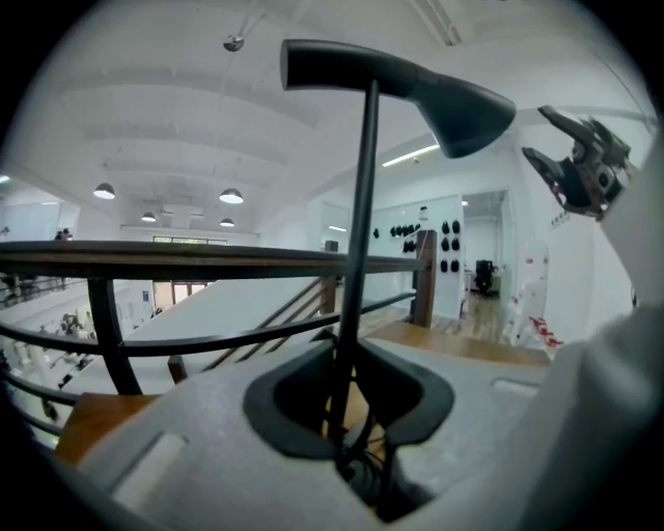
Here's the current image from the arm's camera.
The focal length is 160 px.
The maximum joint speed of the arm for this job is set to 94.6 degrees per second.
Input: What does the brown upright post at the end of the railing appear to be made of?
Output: Wood
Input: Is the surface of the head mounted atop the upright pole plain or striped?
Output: Plain
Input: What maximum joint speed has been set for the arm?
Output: The maximum joint speed is set to 94.6 degrees per second.
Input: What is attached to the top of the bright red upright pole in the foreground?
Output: The pole is black, not red.
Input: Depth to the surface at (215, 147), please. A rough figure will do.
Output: 9 feet
